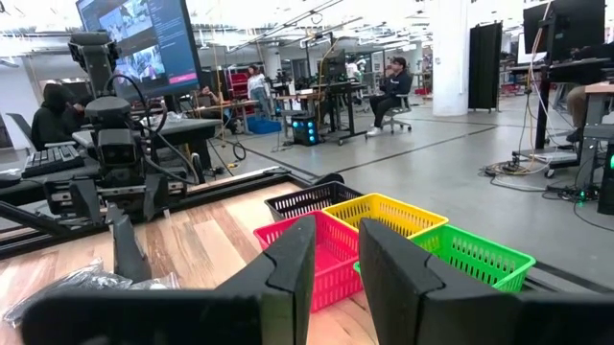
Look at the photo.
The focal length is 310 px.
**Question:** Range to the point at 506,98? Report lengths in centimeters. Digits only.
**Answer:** 586.7

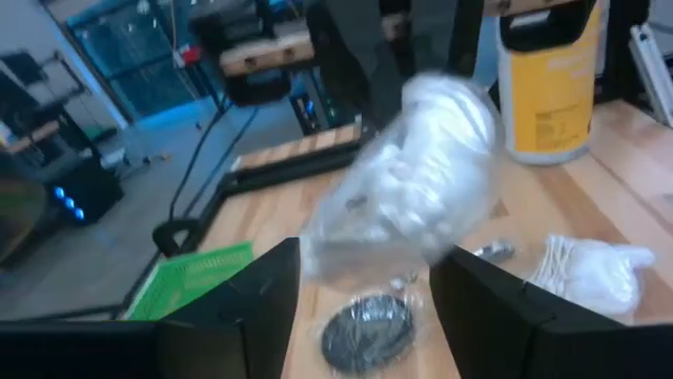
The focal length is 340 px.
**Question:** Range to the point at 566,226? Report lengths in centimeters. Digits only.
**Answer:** 37.6

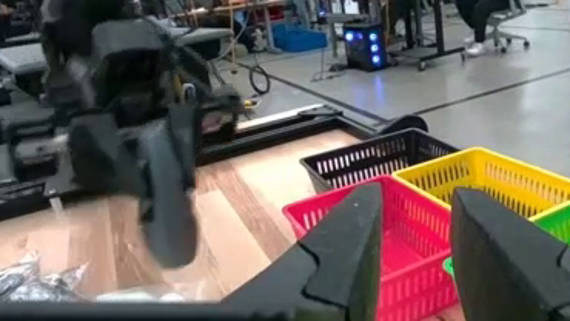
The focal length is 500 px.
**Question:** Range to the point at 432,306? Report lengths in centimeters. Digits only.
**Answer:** 36.6

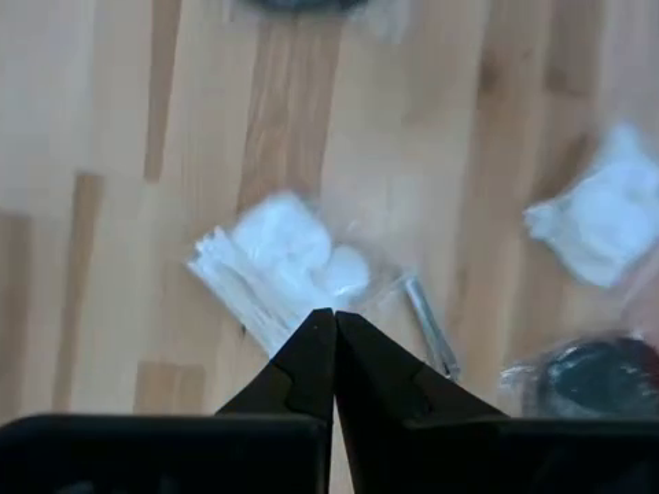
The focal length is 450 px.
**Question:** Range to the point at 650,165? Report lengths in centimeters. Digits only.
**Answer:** 27.9

